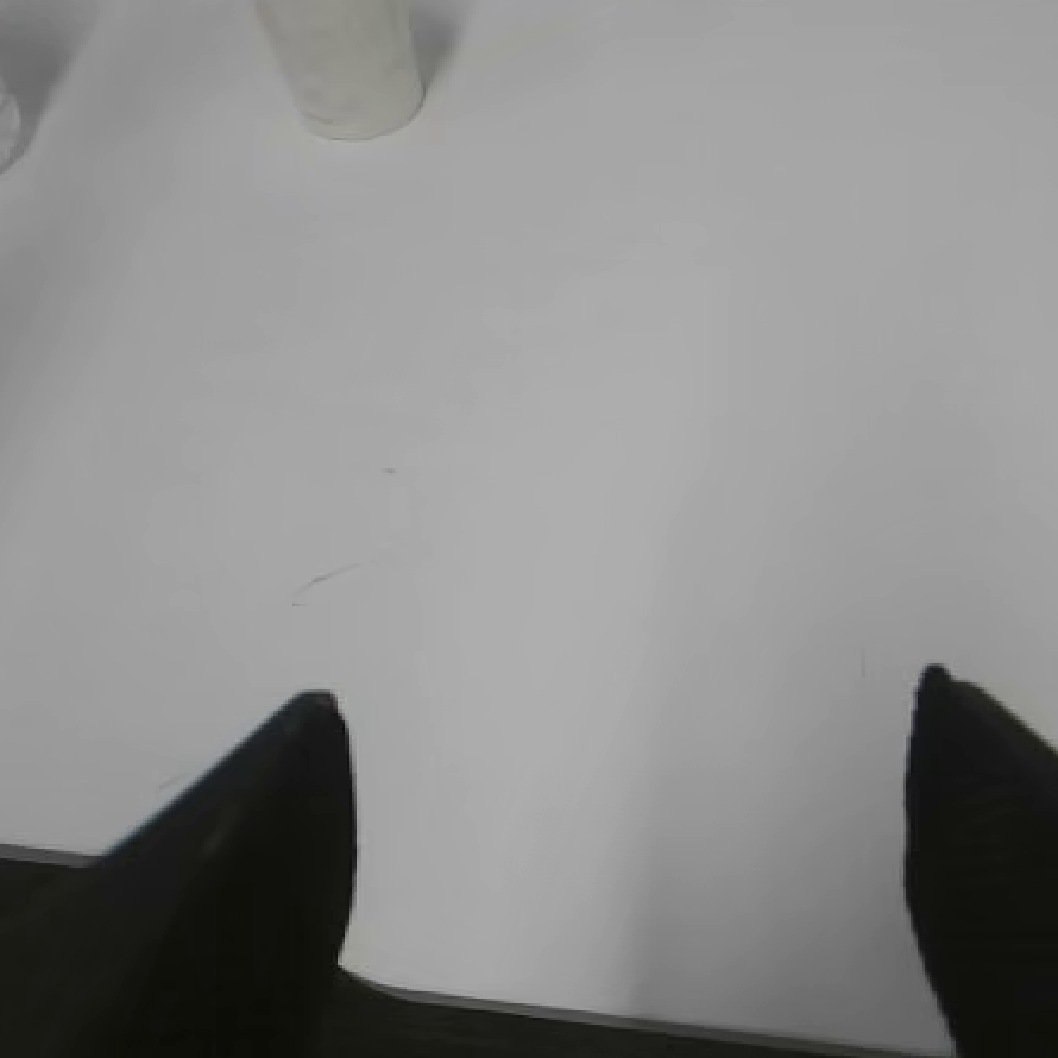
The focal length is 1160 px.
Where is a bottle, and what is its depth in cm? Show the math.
Pixel: (341, 46)
Endpoints: (283, 71), (412, 46)
Apparent span = sqrt((412 - 283)**2 + (71 - 46)**2) = 131 px
Real span ~ 5.4 cm
Distance = focal length * real span / apparent span = 1160 * 5.4 / 131 = 47.8 cm
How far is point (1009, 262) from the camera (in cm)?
46.1
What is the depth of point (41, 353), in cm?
44.6
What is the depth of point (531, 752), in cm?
35.4
